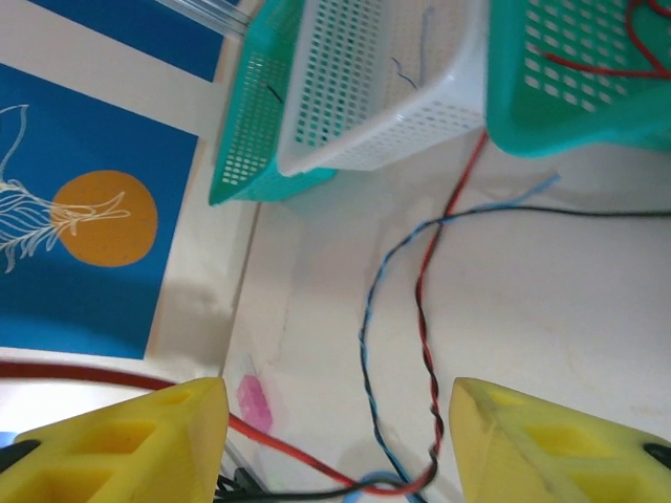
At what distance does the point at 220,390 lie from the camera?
0.298 feet

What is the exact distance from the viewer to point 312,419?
1.525 feet

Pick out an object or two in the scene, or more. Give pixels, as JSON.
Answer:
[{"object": "cables", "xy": [425, 315]}]

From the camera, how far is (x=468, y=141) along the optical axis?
36.4 centimetres

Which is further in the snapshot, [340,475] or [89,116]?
[89,116]

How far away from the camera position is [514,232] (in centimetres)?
30.4

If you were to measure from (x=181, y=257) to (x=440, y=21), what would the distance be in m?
0.562

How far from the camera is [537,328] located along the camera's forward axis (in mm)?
273

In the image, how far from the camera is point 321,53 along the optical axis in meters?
0.483

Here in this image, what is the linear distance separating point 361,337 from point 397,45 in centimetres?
34.4

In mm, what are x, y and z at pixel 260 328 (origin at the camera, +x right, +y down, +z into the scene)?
(-113, 120, 642)

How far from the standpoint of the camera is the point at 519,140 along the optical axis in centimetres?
19.3

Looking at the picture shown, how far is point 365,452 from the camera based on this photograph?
1.252ft

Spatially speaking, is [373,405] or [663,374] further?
[373,405]

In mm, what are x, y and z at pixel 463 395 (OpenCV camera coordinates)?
(27, 30, 85)

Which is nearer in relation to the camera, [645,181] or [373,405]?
[645,181]

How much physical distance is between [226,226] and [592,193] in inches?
25.53

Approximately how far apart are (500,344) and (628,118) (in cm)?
18.0
